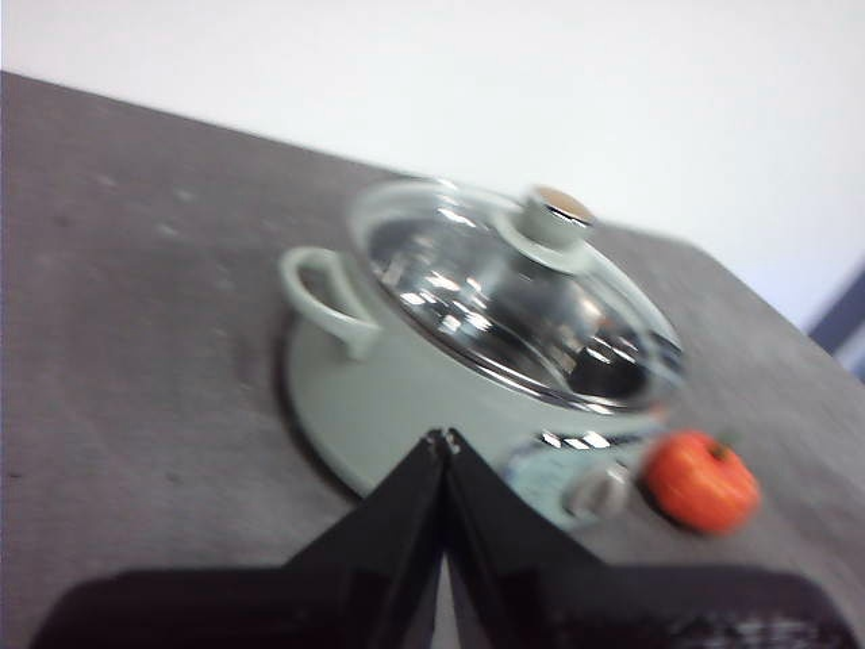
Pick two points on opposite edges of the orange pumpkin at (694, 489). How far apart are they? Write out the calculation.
Actual size ≈ 7.4 cm
Opposite edges: (669, 515), (732, 452)
Size in pixels = √((732 - 669)² + (515 - 452)²) = 89 px
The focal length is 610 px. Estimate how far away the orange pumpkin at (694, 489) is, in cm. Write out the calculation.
Depth = focal length · actual size / size in pixels = 610 · 7.4 / 89 = 50.7 cm
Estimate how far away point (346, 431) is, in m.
0.344
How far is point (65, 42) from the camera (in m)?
0.635
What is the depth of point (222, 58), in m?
0.709
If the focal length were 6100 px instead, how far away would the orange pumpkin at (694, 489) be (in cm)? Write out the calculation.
Depth = focal length · actual size / size in pixels = 6100 · 7.4 / 89 = 507.2 cm
